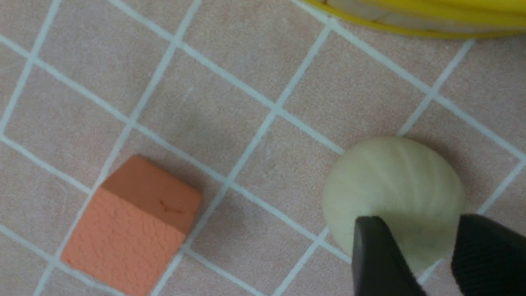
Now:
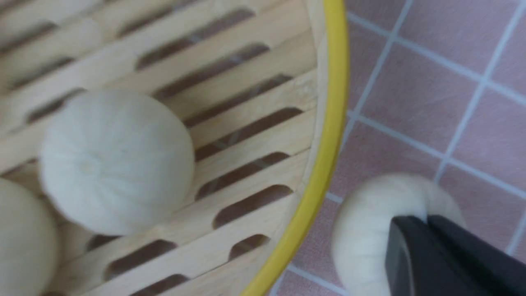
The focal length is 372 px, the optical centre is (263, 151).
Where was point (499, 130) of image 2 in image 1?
out of view
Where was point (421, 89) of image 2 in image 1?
out of view
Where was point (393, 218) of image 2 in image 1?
moved
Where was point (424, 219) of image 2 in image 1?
on the gripper
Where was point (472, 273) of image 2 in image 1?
on the gripper
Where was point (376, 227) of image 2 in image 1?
moved
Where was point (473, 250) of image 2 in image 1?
on the gripper
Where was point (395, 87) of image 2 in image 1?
out of view
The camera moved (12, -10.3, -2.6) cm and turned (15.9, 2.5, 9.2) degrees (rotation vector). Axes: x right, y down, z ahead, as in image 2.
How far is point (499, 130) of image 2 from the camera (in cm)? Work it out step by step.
Match in image 1: out of view, so can't triangulate
Estimated depth ≈ 17.6 cm
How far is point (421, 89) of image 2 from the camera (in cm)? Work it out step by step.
Match in image 1: out of view, so can't triangulate
Estimated depth ≈ 17.5 cm
